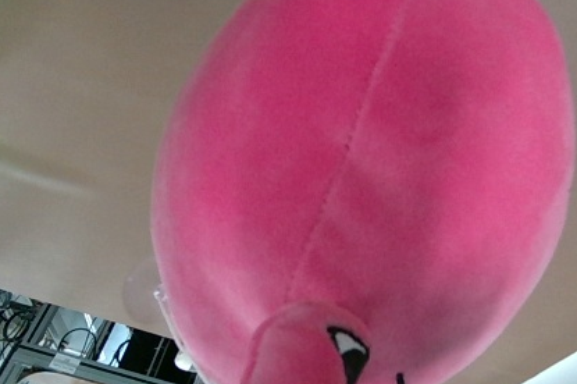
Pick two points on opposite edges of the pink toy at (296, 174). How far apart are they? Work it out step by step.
Real size ≈ 12.7 cm
Opposite edges: (193, 78), (483, 348)
Size in pixels = √((483 - 193)² + (348 - 78)²) = 396 px
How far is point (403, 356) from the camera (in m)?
0.15
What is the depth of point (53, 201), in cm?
81.0
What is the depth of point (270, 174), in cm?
15.0
